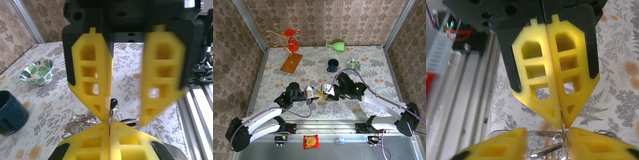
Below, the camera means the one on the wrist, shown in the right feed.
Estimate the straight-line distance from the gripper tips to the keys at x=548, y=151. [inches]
7.2 inches.
